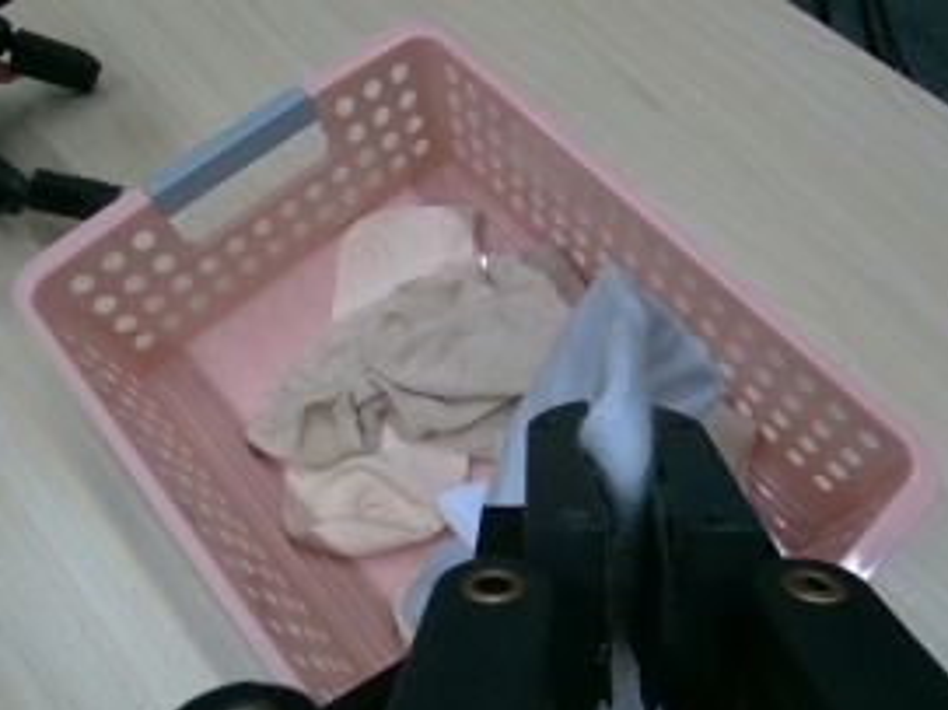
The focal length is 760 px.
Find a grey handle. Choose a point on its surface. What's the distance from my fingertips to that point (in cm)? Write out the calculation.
Where the fingertips would meet: pixel (601, 463), depth ≈ 11.2 cm
Grey handle: pixel (232, 152), depth ≈ 31.7 cm
Ahead = object depth − fingertip depth = 31.7 − 11.2 = 20.5 cm
Right of the fingertips ≈ -13.8 cm
Down from the fingertips ≈ -11.8 cm
Straight-line distance = √(ahead² + right² + down²) = √(20.5² + (-13.8)² + (-11.8)²) = 27.4 cm
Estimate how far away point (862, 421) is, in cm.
27.0
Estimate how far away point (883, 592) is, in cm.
32.0
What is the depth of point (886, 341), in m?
0.365
